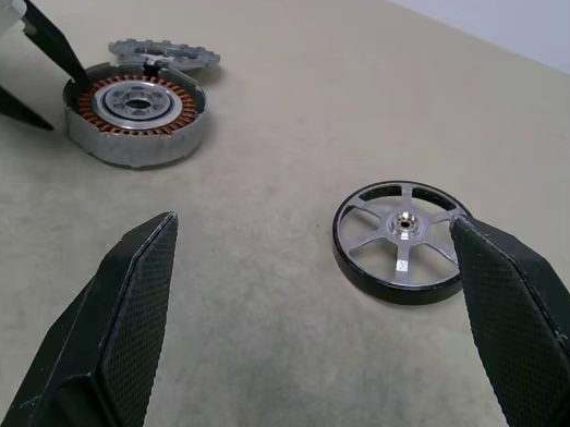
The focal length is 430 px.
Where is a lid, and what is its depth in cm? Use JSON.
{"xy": [164, 51], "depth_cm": 36.2}
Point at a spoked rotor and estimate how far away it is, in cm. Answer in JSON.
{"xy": [402, 241], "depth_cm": 23.7}
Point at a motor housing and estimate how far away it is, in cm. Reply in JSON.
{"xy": [135, 114], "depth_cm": 28.5}
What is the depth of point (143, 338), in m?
0.077
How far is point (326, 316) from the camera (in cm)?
21.9
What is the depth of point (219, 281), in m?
0.223
